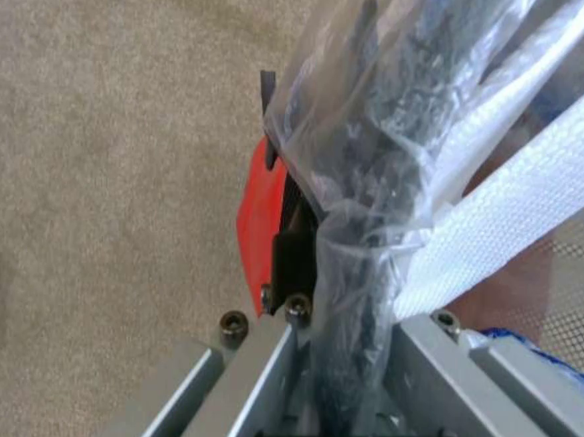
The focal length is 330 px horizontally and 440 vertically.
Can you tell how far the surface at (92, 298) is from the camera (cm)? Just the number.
38.3
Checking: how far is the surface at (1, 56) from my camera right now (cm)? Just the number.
41.0
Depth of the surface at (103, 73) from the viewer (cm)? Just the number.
42.9
